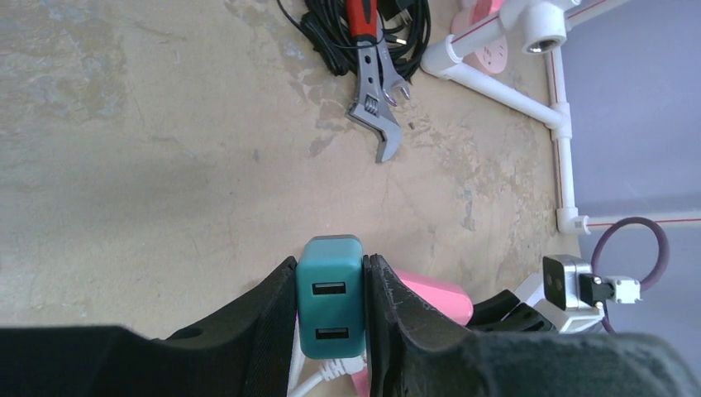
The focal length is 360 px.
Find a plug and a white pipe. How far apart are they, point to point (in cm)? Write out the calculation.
Plug: pixel (329, 266), depth ≈ 12.8 cm
White pipe: pixel (679, 219), depth ≈ 53.3 cm
Offset in the image plane ≈ 50.1 cm
Depth offset = 53.3 - 12.8 = 40.5 cm
Total distance = √(offset in the image plane² + depth offset²) = √(50.1² + 40.5²) = 64.4 cm
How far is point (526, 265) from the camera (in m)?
0.562
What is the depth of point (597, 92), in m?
0.664
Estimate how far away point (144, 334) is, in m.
0.235
